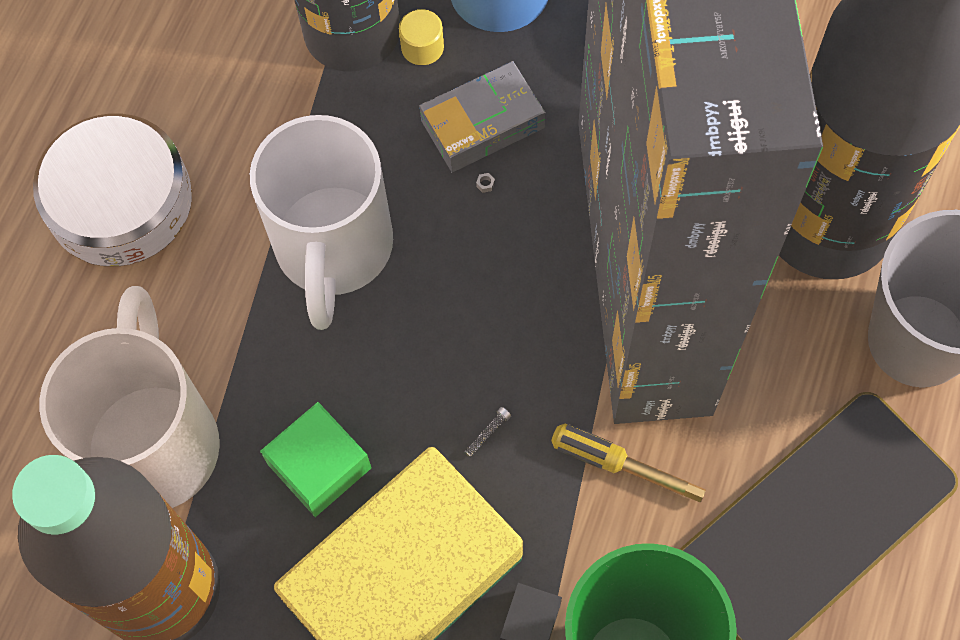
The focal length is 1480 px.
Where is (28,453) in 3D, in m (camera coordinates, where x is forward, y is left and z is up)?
(0.814, 0.248, -0.073)

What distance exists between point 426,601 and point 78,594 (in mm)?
180

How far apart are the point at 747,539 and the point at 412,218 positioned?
0.264 m

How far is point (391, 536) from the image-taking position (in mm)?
755

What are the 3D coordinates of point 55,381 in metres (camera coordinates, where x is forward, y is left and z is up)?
(0.743, 0.213, -0.031)

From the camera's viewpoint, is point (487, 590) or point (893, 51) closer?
point (893, 51)

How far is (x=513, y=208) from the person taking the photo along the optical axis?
2.829ft

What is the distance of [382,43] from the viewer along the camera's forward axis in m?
0.884

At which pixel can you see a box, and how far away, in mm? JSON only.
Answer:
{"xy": [482, 116], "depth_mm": 862}

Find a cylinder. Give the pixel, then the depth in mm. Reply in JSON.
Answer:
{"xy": [421, 37], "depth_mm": 879}

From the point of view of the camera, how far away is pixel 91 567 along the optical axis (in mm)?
630

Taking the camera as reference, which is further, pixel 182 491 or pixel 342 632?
pixel 182 491

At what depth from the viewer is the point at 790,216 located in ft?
1.890

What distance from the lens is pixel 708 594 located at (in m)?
0.679

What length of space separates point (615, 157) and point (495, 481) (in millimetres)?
204

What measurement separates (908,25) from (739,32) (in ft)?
0.442

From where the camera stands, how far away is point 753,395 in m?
0.818

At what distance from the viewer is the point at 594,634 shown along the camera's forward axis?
762mm

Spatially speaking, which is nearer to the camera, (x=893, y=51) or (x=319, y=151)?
(x=893, y=51)
